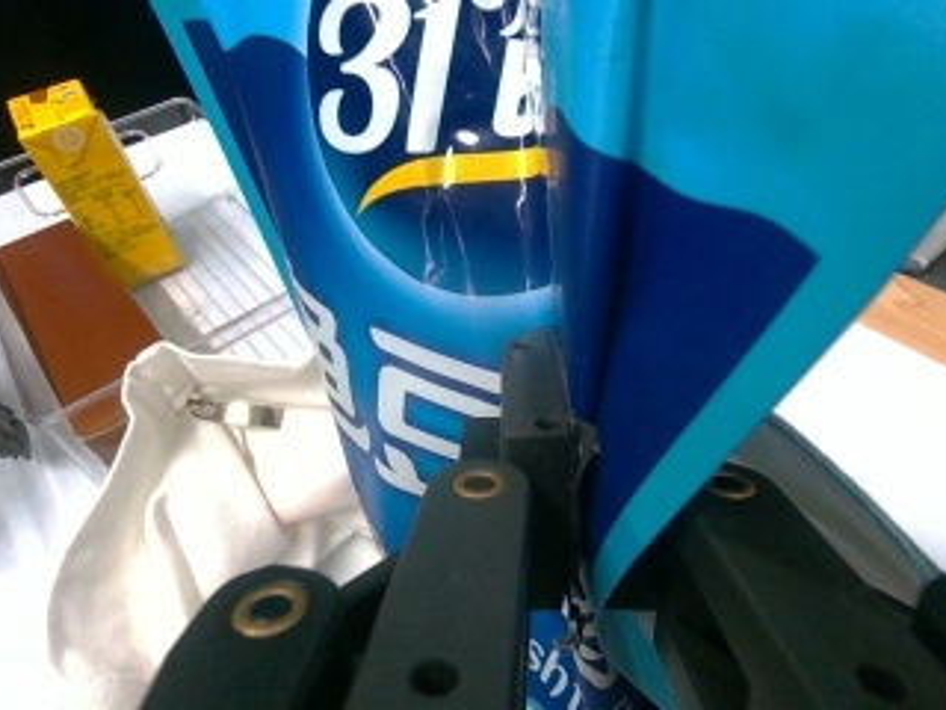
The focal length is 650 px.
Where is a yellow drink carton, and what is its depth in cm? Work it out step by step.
Position in the image: (69, 140)
Edge pixels: (66, 203), (129, 159)
Apparent size = √((129 - 66)² + (203 - 159)²) = 77 px
Actual size ≈ 4.3 cm
Depth = focal length · actual size / apparent size = 650 · 4.3 / 77 = 36.3 cm
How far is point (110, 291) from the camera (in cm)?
31.8
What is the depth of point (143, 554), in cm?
20.5
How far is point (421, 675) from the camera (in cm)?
4.9
